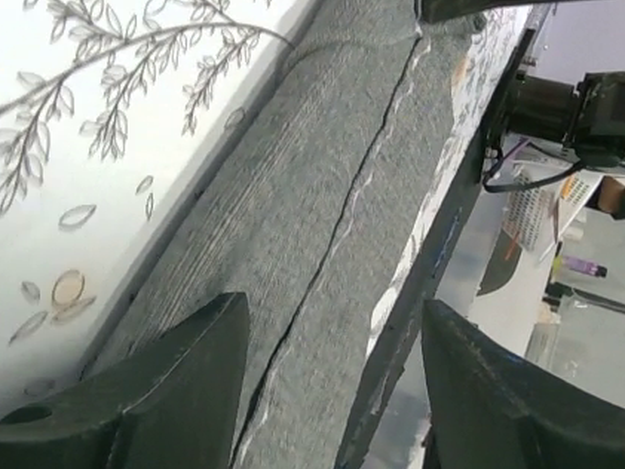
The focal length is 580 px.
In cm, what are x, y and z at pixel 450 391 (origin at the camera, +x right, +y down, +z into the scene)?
(2.6, 3.0, 10.9)

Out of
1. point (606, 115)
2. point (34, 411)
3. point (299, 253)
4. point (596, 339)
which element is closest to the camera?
point (34, 411)

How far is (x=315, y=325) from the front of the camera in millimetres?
196

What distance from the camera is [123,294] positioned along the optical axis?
0.413 ft

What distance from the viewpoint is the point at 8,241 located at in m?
0.10

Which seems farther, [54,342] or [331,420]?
[331,420]

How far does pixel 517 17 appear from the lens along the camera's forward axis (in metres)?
0.53

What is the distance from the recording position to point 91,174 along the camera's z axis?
0.352ft

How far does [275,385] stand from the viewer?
180mm

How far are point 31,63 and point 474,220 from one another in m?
0.60

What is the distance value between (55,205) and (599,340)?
328.9cm

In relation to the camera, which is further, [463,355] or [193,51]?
[193,51]

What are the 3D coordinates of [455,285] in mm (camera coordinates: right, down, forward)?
(164, 59, 664)

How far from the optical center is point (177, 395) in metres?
0.09

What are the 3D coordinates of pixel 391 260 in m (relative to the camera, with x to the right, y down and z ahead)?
(0.035, 0.012, 0.257)

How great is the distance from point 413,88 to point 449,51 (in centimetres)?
4.4

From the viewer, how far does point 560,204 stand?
1.08m

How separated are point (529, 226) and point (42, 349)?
3.791ft

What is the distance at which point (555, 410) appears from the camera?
0.08m

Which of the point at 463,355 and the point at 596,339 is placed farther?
the point at 596,339

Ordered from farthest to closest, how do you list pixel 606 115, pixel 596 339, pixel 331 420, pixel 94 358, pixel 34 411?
pixel 596 339 → pixel 606 115 → pixel 331 420 → pixel 94 358 → pixel 34 411

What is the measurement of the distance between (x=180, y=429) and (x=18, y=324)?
0.04 meters

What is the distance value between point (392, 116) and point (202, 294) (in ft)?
0.38
